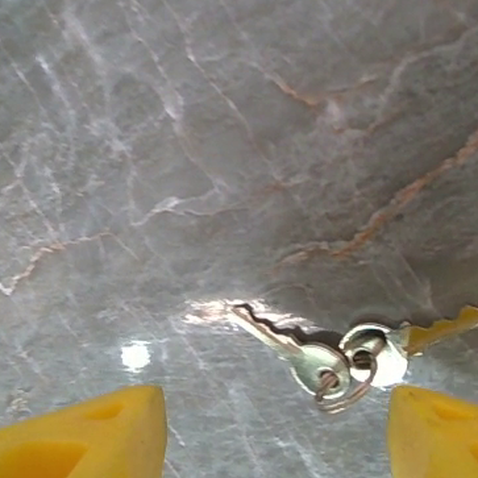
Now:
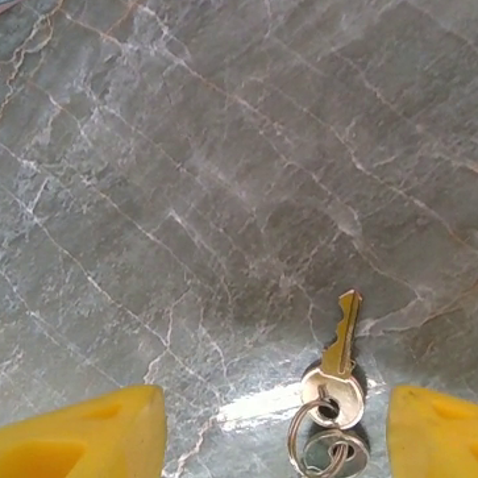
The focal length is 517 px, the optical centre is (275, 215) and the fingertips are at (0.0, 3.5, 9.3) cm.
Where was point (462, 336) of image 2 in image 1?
[243, 233]
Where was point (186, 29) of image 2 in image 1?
out of view
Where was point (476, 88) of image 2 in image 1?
[296, 11]
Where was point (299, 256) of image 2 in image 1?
[130, 125]
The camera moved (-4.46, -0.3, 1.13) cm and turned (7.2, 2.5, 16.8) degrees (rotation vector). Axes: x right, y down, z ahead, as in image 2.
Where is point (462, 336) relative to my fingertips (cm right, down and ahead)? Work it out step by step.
Match in image 1: (243, 233)
Lens distortion: small
Corrected for the turn = (243, 233) rotated by (-7.2, -2.5, -16.8) degrees = (236, 310)
Shift in x = 236 − 462 = -226 px
Pixels from centre = 236 − 275 = -39 px
Depth = (focal length × move right − pixels from centre × move ahead) ÷ shift = (517 × (-4.46) − (-39) × 1.13) ÷ (-226) = (-2305.82 − (-44.07)) ÷ (-226) = -2261.75 ÷ (-226) = 10.0 cm
Right of the camera = (x − centre x) × depth ÷ focal length = (462 − 275) × 10.0 ÷ 517 = 3.6 cm
Down from the camera = (y − centre y) × depth ÷ focal length = (336 − 215) × 10.0 ÷ 517 = 2.3 cm
Offset = (right, down, depth) − fingertips = (3.6, 2.3, 10.0) − (0.0, 3.5, 9.3) = (3.6, -1.2, 0.7) cm
Would the fingertips close on that exact spot? maybe
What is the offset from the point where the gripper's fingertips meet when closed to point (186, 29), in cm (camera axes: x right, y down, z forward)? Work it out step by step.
Match in image 1: out of view, so can't triangulate
Depth by eye ≈ 10.0 cm
Right of the camera = (x − centre x) × depth ÷ focal length = (186 − 275) × 10.0 ÷ 517 = -1.7 cm
Down from the camera = (y − centre y) × depth ÷ focal length = (29 − 215) × 10.0 ÷ 517 = -3.6 cm
Offset = (right, down, depth) − fingertips = (-1.7, -3.6, 10.0) − (0.0, 3.5, 9.3) = (-1.7, -7.1, 0.7) cm
Would the fingertips close on that exact spot? no
